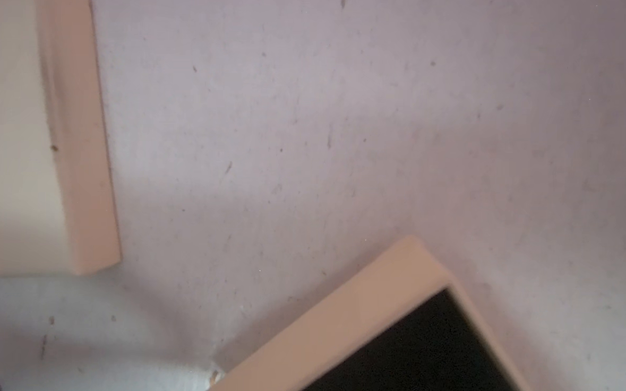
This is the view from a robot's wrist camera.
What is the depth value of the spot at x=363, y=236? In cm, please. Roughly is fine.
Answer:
12 centimeters.
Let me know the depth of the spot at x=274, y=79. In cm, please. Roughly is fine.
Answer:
12 centimeters.
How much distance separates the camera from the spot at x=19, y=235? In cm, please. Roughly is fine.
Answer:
11 centimeters.
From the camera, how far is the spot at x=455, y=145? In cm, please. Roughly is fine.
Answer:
11 centimeters.
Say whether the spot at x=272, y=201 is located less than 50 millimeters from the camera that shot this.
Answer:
Nope.
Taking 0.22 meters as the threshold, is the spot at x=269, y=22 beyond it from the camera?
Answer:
Nope.
